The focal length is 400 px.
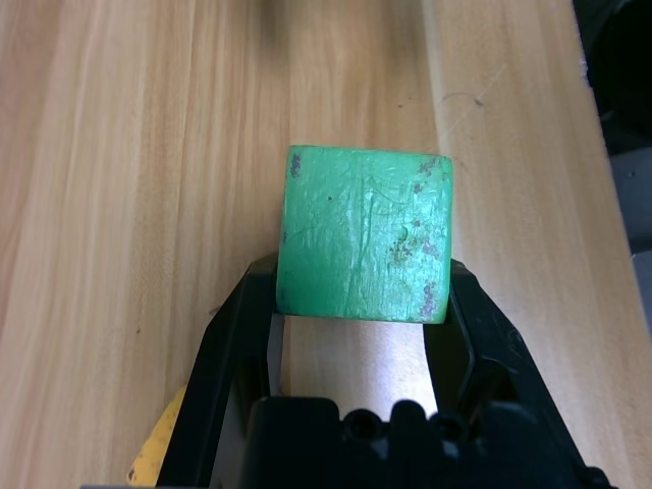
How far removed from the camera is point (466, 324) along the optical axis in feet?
0.280

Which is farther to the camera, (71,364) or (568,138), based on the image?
(568,138)

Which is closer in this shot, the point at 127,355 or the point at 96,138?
the point at 127,355

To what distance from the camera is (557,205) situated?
20.3cm

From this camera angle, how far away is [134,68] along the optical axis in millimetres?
230

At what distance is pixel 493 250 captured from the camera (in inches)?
7.78

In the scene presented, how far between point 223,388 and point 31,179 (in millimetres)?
206

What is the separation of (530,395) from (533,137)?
0.603ft

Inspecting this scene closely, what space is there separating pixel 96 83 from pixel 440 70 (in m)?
0.196

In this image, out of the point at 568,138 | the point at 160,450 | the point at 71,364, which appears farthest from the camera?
the point at 568,138

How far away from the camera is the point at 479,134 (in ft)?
0.706

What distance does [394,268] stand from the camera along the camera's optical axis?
89 mm

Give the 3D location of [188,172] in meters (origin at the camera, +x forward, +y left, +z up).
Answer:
(0.212, 0.072, 0.040)

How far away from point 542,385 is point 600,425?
0.140m

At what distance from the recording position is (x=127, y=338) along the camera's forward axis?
188 millimetres

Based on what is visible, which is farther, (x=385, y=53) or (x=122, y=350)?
(x=385, y=53)

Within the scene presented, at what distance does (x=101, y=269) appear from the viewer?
19.8cm

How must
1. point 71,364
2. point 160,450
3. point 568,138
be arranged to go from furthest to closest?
point 568,138
point 71,364
point 160,450

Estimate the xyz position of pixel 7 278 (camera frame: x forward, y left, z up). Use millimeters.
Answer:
(197, 157, -15)

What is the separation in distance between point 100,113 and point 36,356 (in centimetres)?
13.1

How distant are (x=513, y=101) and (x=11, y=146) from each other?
276mm

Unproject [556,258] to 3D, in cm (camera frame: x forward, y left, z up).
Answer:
(19.6, -11.3, -0.5)

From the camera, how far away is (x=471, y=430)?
64 mm
